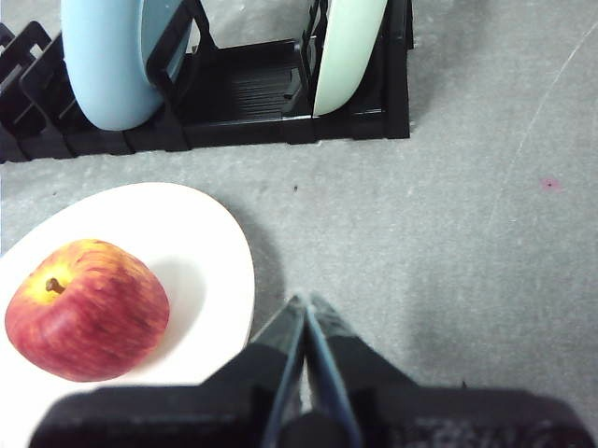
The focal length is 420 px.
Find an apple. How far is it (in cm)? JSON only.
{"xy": [86, 310], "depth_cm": 19.9}
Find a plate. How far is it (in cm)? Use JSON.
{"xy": [201, 252], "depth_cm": 28.2}
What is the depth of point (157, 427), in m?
0.053
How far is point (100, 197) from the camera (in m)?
0.307
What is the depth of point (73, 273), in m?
0.210
